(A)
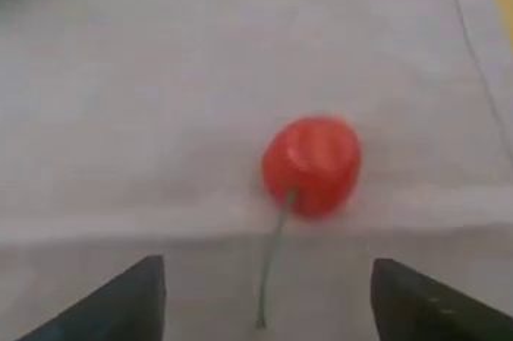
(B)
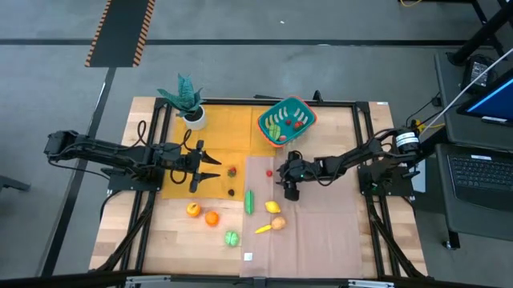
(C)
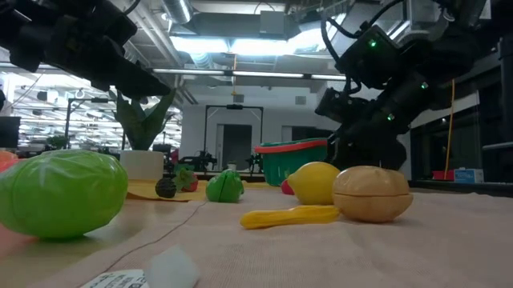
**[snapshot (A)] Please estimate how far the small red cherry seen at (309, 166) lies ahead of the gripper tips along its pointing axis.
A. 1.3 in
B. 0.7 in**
B

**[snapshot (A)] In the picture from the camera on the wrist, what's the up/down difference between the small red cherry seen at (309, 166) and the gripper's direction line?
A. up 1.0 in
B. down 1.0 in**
A

